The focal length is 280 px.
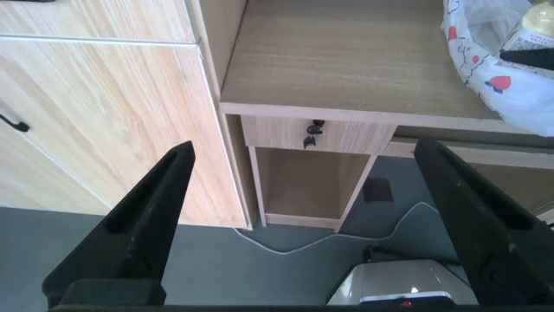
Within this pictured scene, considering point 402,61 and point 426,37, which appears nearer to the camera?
point 402,61

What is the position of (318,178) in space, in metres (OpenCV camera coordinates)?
(0.161, 0.063, 1.097)

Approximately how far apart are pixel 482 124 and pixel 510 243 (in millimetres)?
506

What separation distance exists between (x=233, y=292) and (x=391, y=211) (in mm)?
684

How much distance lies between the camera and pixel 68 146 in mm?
657

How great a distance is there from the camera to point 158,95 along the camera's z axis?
49.1 cm

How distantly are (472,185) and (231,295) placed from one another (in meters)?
1.032

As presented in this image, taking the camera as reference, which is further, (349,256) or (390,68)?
(349,256)

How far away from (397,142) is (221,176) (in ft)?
1.362

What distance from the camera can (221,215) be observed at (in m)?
0.945

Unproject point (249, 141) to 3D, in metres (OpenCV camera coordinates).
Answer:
(-0.057, -0.044, 0.609)

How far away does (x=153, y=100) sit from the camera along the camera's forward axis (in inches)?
19.79

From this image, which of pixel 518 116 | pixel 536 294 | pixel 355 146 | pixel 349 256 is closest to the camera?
pixel 536 294

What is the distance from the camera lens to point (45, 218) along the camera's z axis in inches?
45.56

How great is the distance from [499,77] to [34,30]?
0.665 metres

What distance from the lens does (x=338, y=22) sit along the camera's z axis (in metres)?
0.621

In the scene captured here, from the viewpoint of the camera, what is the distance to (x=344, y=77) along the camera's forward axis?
0.526 meters

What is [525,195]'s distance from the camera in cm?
83.0

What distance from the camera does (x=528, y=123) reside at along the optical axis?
1.417 ft

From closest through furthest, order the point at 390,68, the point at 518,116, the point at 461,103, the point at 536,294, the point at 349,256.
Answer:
the point at 536,294
the point at 518,116
the point at 461,103
the point at 390,68
the point at 349,256

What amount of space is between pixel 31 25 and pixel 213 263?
2.874ft

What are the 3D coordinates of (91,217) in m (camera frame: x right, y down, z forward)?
(-0.752, 0.223, 1.160)
